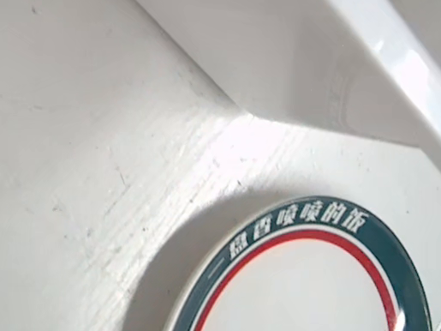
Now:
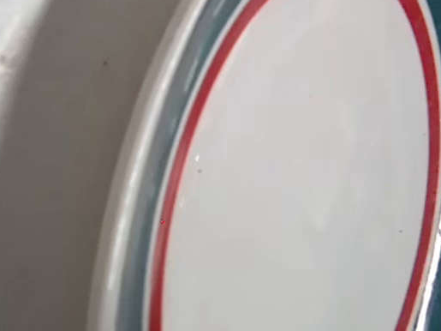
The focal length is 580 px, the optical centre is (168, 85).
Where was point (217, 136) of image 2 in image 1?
[218, 322]
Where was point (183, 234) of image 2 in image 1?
out of view
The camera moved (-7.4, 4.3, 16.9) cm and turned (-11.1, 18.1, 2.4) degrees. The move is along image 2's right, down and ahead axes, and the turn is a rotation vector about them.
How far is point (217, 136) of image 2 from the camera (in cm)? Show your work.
In image 1: (218, 322)
Lens distortion: small, but non-square pixels can throw off triangulation
Estimated depth: about 12.0 cm
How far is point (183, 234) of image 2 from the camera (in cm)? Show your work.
In image 1: out of view, so can't triangulate
Estimated depth: about 11.7 cm
